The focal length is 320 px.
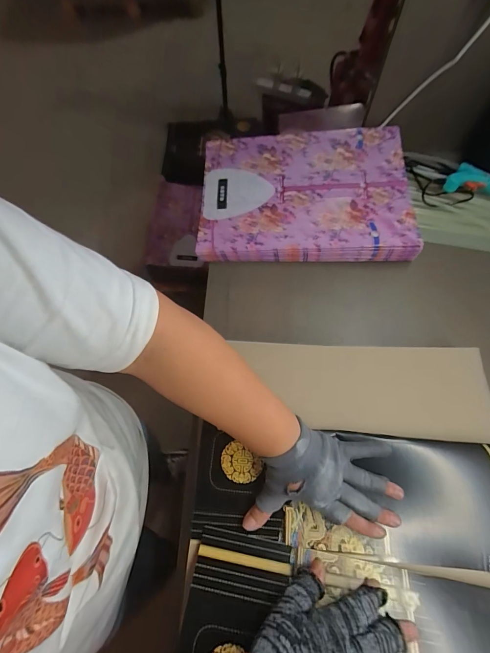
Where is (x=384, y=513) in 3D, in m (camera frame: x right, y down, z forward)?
(0.166, 0.224, 0.376)

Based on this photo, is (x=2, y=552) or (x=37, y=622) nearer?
(x=2, y=552)

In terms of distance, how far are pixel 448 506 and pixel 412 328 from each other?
266mm

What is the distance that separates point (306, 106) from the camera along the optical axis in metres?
1.510

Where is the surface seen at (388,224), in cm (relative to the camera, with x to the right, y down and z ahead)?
(25.2, -18.1, 55.5)

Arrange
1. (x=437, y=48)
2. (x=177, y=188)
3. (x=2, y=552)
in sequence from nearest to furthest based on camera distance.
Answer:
(x=2, y=552)
(x=437, y=48)
(x=177, y=188)

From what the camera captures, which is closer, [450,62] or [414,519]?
[414,519]

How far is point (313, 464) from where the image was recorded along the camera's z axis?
0.354 m

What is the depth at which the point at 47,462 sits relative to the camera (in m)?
0.206

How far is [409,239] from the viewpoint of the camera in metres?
0.533

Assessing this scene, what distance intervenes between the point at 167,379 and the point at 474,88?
0.707m

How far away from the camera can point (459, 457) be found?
1.281ft

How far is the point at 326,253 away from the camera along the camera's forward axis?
1.842ft

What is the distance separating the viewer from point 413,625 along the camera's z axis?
1.050 feet

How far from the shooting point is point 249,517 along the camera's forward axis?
14.93 inches

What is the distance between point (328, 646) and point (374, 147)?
0.760 metres

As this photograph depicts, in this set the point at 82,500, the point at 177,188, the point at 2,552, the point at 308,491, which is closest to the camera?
the point at 2,552

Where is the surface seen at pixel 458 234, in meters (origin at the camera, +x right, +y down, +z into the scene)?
(0.417, -0.179, 0.614)

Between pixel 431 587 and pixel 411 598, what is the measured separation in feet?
0.095

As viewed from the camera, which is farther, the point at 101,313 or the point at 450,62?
the point at 450,62

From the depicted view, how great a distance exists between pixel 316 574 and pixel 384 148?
0.713 meters

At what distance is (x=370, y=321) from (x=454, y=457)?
229mm

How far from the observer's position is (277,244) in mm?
561
